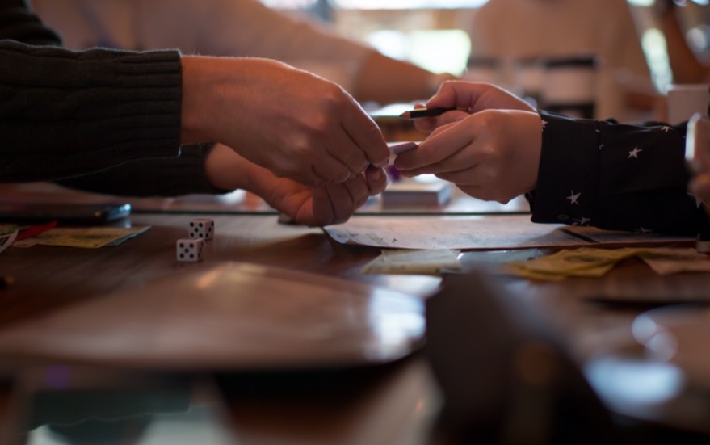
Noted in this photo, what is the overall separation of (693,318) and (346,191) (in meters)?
0.59

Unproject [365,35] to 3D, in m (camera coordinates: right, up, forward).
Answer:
(0.07, 1.25, 5.44)

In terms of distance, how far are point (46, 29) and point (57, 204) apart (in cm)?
29

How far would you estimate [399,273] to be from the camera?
0.76 meters

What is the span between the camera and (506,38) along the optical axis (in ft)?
11.2

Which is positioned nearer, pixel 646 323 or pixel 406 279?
pixel 646 323

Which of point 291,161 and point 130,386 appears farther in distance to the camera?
point 291,161

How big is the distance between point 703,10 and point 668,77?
78 cm

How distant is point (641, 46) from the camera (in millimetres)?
3377

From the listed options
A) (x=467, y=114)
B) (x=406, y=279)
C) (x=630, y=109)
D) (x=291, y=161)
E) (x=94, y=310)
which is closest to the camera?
(x=94, y=310)

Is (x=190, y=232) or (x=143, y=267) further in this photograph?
(x=190, y=232)

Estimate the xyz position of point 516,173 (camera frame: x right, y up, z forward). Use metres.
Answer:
(0.18, 0.06, 0.92)

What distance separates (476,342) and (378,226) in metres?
0.69

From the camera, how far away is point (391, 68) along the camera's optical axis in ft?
8.39

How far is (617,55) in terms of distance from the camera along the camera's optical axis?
3.37m

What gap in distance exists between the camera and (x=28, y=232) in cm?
103

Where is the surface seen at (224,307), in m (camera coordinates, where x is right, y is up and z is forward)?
(-0.09, -0.06, 0.56)

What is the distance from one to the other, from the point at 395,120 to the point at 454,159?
3.30 feet

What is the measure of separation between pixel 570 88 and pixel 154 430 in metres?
1.87

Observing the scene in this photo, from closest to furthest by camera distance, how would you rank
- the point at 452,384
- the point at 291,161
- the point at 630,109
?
the point at 452,384, the point at 291,161, the point at 630,109

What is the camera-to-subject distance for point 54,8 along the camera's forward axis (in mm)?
2537

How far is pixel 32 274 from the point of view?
31.1 inches

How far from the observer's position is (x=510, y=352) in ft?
1.21
